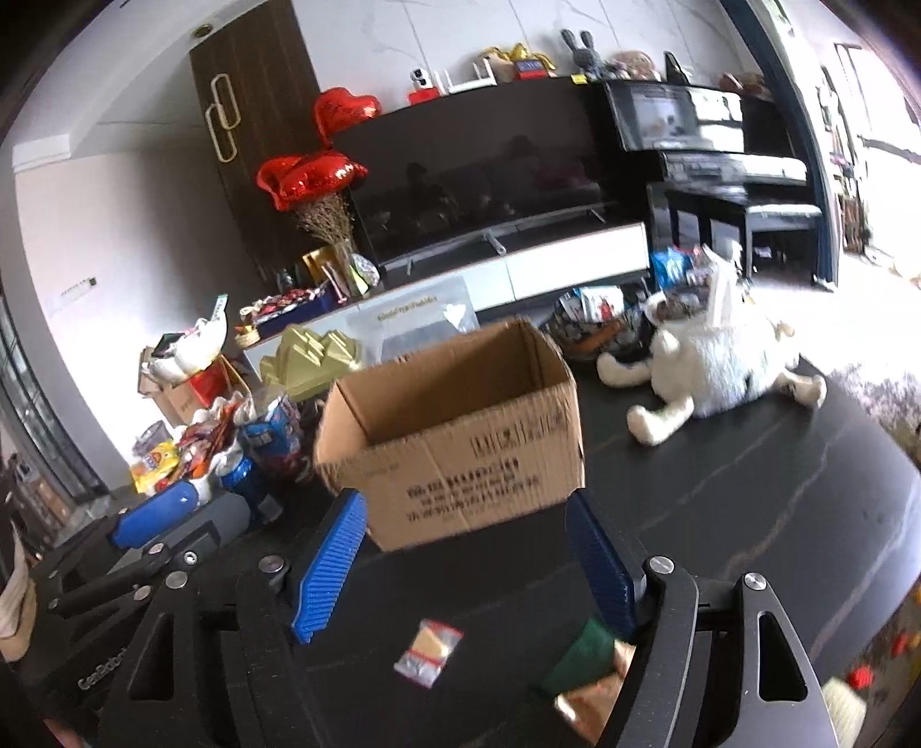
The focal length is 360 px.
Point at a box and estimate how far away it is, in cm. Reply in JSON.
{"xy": [455, 437], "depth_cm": 28.1}
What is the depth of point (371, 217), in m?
1.480
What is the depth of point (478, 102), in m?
1.188
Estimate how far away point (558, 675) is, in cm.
20.9
